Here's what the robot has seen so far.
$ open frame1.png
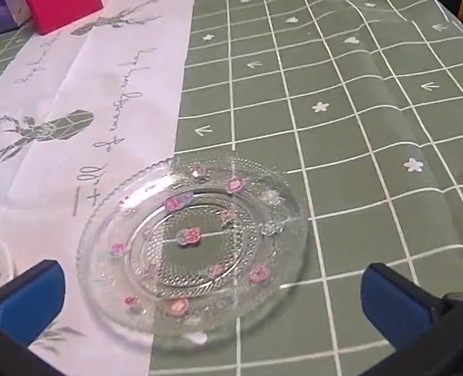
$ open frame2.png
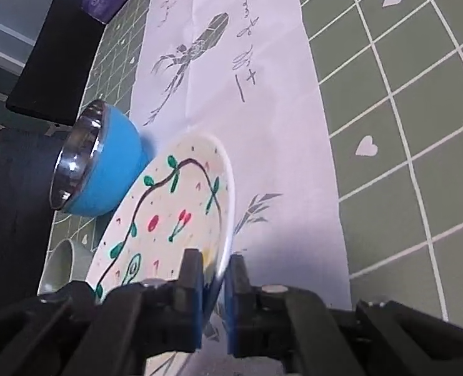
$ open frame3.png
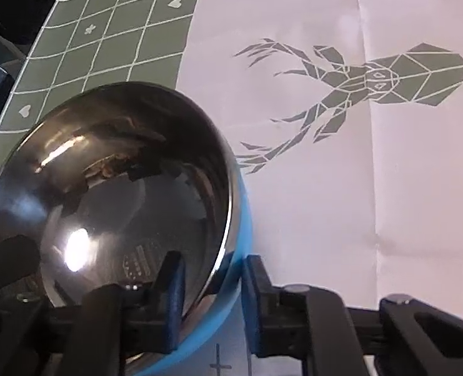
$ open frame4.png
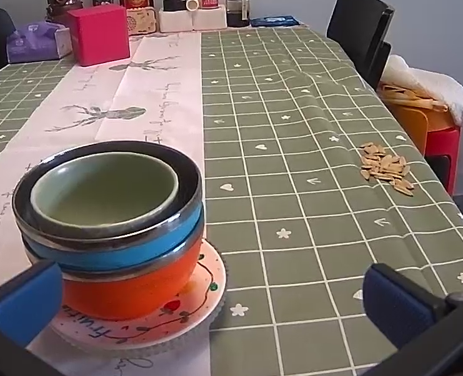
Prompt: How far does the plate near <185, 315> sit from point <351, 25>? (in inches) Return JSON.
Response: {"answer_in": 34.4}

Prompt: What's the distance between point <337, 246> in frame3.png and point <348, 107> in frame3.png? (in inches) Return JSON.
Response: {"answer_in": 3.4}

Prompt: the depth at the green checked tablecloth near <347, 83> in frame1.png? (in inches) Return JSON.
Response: {"answer_in": 15.0}

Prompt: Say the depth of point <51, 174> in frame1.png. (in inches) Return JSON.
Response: {"answer_in": 15.2}

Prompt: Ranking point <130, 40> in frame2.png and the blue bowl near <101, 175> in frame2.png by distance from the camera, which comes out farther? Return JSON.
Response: {"answer": "point <130, 40> in frame2.png"}

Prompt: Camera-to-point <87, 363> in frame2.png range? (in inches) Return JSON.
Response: {"answer_in": 2.6}

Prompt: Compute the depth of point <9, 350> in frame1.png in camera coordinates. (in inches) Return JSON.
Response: {"answer_in": 2.7}

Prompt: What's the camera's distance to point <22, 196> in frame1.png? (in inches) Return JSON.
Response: {"answer_in": 14.6}

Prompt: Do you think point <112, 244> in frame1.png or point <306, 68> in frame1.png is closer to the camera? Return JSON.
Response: {"answer": "point <112, 244> in frame1.png"}

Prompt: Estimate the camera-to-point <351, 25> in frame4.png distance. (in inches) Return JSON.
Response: {"answer_in": 39.3}

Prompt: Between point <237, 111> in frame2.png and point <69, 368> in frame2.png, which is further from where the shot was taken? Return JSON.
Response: {"answer": "point <237, 111> in frame2.png"}

